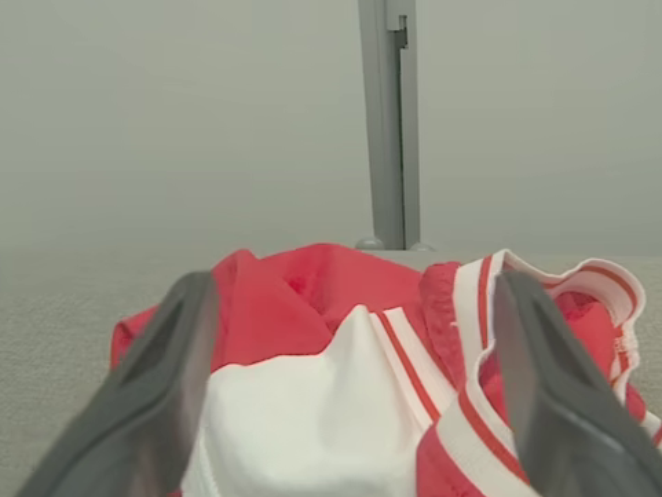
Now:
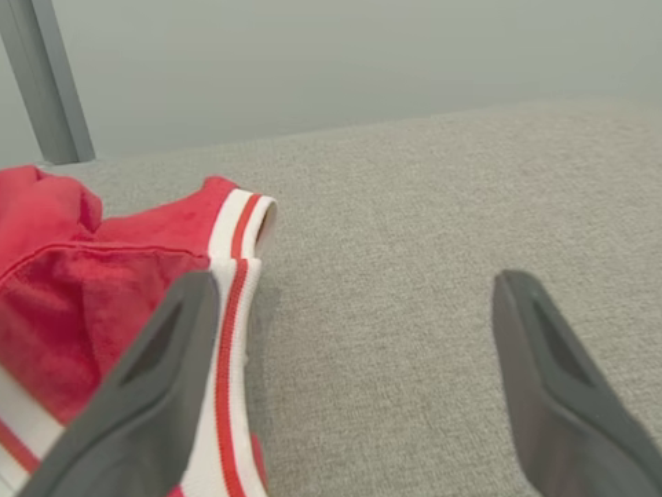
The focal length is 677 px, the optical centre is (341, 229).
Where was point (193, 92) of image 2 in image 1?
[523, 197]
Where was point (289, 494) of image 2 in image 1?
out of view
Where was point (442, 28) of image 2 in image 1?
out of view
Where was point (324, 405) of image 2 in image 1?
out of view
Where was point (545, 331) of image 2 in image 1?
on the gripper
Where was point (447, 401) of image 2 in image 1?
out of view
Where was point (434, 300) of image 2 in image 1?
out of view
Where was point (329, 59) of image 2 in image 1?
out of view
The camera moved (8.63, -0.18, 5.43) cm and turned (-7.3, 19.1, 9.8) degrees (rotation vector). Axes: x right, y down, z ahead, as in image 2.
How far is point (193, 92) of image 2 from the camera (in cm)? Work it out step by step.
Same point in image 1: (523, 197)
Lens distortion: small
With the camera's turn undone = (523, 197) rotated by (7.3, -19.1, -9.8) degrees = (279, 100)
Disparity in x = 279 − 193 = 86 px
Pixels from centre = 279 − 341 = -62 px
Depth = (focal length × move right − pixels from centre × move ahead) / disparity = (677 × 8.63 − (-62) × 5.43) / 86 = (5842.51 − (-336.66)) / 86 = 6179.17 / 86 = 71.9 cm
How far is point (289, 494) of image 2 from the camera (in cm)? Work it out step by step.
Same point in image 1: out of view, so can't triangulate
Depth by eye ≈ 20.3 cm
